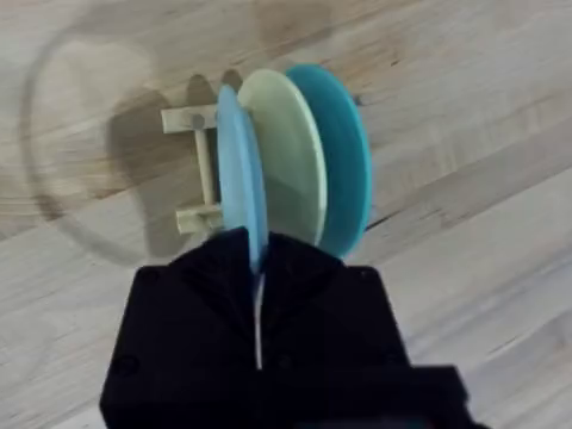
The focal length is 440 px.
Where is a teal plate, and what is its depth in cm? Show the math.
Position in the image: (340, 147)
Edge pixels: (319, 66), (353, 247)
Size in the image = sqrt((353 - 319)^2 + (247 - 66)^2) = 184 px
True size: about 9.6 cm
Depth = focal length * true size / size in the image = 440 * 9.6 / 184 = 23.0 cm
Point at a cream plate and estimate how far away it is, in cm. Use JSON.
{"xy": [286, 153], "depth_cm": 22.0}
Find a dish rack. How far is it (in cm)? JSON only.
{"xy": [186, 119], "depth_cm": 28.6}
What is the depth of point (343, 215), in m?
0.222
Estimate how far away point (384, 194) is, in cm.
35.0
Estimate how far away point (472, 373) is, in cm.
41.1
